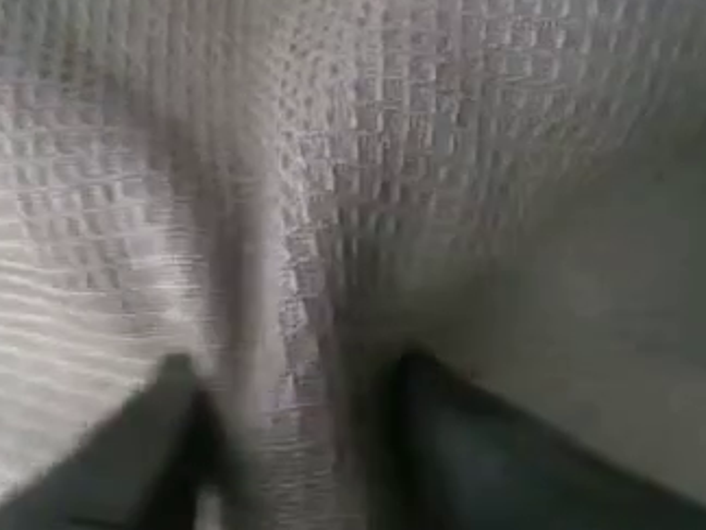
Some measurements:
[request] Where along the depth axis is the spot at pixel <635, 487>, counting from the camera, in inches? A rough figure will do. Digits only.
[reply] 3
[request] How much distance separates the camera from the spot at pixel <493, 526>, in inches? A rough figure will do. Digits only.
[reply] 3
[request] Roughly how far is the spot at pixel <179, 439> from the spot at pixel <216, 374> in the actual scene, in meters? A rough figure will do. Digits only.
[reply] 0.02
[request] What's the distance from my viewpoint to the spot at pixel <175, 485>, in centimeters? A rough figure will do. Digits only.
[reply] 7
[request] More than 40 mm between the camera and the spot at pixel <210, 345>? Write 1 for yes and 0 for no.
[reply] 1
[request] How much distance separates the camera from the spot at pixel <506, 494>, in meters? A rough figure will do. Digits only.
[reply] 0.07
